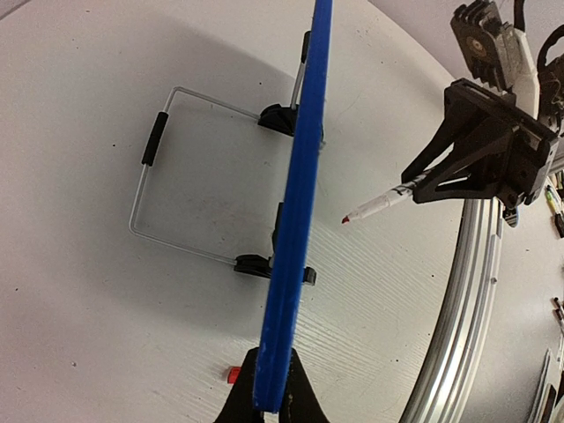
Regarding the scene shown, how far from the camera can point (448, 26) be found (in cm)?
49.5

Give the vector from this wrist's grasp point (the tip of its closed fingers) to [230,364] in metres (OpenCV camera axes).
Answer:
(-0.038, 0.084, 0.138)

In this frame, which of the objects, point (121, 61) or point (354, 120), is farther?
point (354, 120)

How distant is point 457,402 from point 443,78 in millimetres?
592

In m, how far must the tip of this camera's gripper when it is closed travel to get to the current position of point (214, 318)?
0.161

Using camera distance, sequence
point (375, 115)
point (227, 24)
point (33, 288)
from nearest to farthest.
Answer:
point (33, 288) < point (227, 24) < point (375, 115)

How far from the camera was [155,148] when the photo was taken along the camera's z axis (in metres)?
0.256

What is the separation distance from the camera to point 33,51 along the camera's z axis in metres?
0.235

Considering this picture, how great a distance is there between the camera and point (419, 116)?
0.436m

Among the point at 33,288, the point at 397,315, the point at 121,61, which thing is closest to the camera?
the point at 33,288

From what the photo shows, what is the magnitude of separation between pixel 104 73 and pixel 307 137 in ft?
1.004

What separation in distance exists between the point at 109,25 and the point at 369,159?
36.5 centimetres

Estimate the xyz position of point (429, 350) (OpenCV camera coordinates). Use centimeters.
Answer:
(19.7, 18.3, 31.6)

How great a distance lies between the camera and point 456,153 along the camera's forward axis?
0.558ft

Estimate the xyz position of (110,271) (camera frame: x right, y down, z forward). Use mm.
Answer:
(-135, 54, 218)

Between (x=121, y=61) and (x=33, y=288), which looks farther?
(x=121, y=61)

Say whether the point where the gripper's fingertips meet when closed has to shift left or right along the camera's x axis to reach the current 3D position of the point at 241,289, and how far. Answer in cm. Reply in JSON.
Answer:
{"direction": "left", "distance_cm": 3.0}

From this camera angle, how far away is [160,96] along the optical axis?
28.0 cm

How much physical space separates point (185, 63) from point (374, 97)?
0.870 feet

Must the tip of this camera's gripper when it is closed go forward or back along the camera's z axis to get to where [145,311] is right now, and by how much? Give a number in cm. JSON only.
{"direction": "forward", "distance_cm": 12.6}

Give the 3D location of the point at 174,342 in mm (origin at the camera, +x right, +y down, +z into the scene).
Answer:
(-83, 112, 221)

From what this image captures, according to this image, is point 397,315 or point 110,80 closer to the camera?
point 110,80

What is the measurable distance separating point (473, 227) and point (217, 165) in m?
0.393

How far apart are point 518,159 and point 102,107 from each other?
0.361m

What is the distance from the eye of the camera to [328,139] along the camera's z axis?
0.343 m

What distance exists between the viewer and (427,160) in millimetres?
187

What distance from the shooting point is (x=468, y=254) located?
1.245ft
